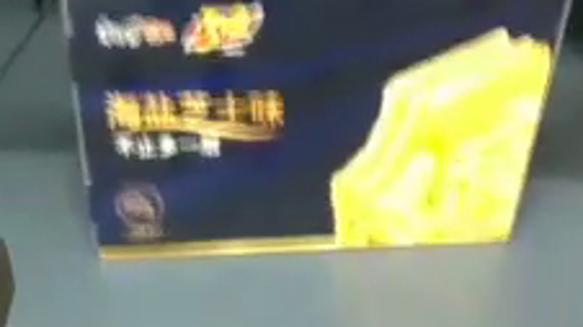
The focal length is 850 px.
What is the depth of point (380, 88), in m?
0.286
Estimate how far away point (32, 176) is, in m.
0.360
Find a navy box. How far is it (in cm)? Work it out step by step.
Pixel: (310, 75)
Endpoints: (77, 99), (546, 93)
Size in pixels = √((546 - 77)² + (99 - 93)²) = 469 px
True size ≈ 16.0 cm
Distance from the camera = focal length × true size / size in pixels = 850 × 16.0 / 469 = 29.0 cm
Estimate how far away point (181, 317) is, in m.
0.294
